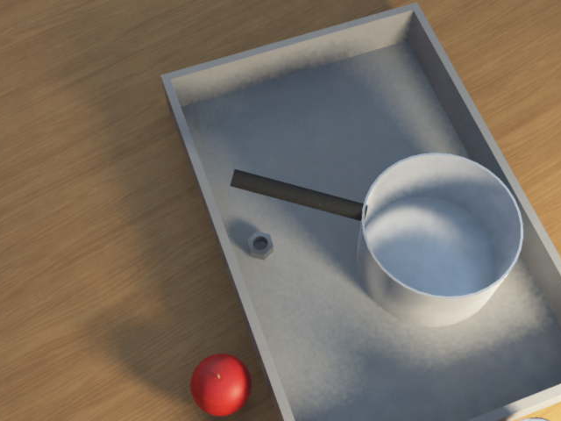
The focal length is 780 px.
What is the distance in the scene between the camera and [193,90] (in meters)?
1.149

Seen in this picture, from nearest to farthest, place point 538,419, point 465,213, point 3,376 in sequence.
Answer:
point 538,419, point 3,376, point 465,213

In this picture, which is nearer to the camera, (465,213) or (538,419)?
(538,419)

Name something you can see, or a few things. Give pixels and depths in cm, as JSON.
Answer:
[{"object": "nut", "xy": [260, 253], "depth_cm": 104.8}, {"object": "pot", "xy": [423, 234], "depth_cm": 107.2}]

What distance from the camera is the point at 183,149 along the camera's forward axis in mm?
1139

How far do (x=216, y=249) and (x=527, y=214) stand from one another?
1.374 ft

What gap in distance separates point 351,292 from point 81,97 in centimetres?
50.6

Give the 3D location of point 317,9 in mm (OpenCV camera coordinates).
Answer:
(60, -326, 1260)

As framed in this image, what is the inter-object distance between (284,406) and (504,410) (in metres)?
0.256

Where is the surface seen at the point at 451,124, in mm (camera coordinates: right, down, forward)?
(256, -129, 1156)

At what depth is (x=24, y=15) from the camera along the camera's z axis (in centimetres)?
125.7

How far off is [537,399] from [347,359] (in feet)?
0.779

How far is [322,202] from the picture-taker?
96.3 cm

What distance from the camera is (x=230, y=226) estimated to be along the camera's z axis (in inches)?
42.69

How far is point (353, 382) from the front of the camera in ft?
3.233

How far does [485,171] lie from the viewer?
39.08 inches

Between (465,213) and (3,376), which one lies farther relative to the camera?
(465,213)

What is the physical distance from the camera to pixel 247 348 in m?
1.010
